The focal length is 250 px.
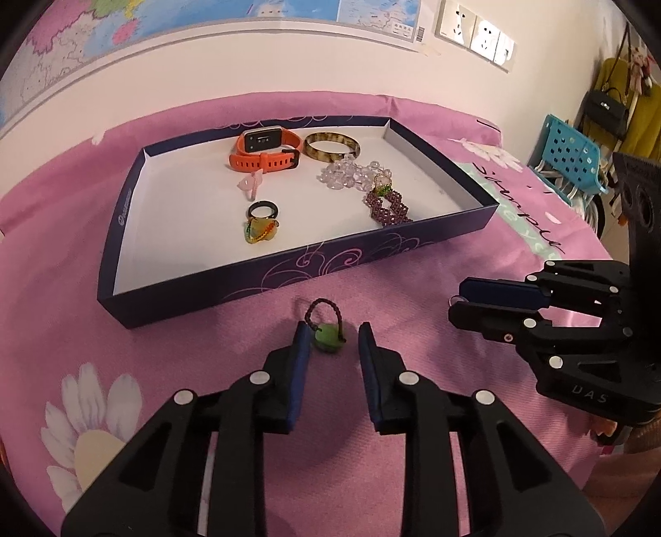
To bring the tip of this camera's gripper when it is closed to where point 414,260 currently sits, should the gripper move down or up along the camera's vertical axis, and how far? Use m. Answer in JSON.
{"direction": "up", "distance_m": 0.039}

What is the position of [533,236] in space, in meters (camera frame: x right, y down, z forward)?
(0.231, -0.034, 0.223)

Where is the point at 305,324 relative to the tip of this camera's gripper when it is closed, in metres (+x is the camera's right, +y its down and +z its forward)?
(-0.012, -0.008, -0.018)

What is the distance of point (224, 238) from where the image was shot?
0.16 meters

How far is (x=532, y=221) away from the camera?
248mm

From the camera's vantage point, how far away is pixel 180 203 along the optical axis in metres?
0.18

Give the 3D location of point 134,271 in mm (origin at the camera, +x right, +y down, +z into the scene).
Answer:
(-131, 3, 130)

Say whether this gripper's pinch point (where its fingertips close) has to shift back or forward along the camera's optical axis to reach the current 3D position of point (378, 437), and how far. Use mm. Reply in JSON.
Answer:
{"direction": "back", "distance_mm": 32}

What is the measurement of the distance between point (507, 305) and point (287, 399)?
13.5cm

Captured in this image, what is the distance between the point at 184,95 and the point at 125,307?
0.29 metres

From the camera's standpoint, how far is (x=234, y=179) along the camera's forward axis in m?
0.20

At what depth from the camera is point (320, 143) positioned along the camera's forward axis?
0.27 metres

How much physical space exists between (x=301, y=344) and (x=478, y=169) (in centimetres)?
33.8

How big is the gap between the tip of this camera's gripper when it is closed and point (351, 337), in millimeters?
11

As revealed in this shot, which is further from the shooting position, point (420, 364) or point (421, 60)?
point (421, 60)

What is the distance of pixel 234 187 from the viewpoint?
0.20m

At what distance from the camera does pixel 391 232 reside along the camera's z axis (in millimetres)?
146

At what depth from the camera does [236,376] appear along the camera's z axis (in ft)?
0.36

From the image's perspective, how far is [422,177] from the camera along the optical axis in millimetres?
252

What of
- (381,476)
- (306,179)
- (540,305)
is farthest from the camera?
(306,179)

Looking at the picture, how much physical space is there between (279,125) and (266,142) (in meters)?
0.02

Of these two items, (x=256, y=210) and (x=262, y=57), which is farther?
(x=262, y=57)

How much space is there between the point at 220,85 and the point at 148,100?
0.328 feet

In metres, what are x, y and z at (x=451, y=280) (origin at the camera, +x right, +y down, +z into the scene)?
(0.084, 0.010, 0.166)

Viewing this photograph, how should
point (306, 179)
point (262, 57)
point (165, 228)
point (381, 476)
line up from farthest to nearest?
point (262, 57)
point (306, 179)
point (165, 228)
point (381, 476)

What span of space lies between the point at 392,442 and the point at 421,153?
0.28m

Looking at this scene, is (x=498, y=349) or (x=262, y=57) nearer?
(x=498, y=349)
